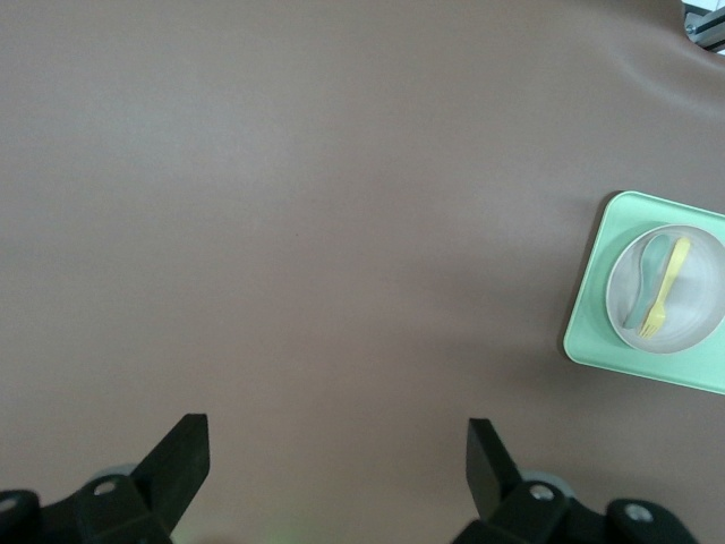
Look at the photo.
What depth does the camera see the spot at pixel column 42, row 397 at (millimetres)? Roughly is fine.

632

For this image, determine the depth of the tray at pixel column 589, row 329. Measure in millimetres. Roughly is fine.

664

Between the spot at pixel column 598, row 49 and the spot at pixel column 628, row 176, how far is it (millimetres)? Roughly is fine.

182

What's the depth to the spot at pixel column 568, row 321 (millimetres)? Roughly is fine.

667

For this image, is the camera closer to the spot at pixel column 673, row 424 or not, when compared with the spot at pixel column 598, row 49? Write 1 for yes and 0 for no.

0

